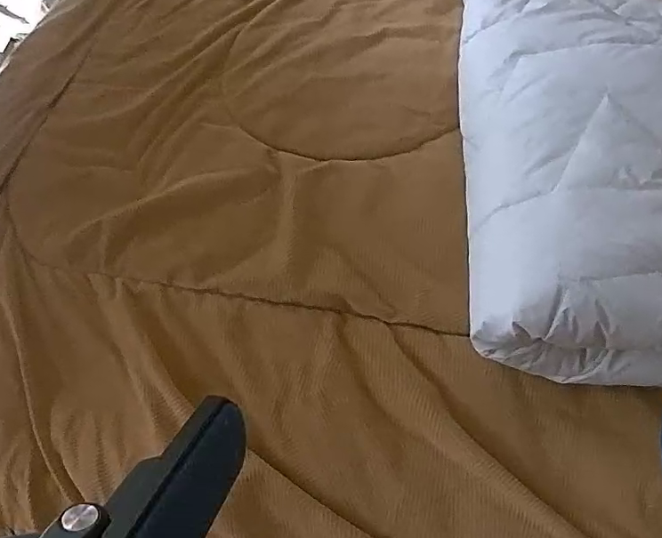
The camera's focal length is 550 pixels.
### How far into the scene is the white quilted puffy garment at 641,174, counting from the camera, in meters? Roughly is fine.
0.28 m

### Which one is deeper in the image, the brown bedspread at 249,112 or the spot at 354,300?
the brown bedspread at 249,112

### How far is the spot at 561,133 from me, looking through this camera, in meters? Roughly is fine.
0.31 m

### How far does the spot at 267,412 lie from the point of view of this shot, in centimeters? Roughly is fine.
36 cm

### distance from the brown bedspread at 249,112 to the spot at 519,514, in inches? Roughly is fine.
16 in

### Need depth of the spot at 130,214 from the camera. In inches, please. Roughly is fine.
18 in

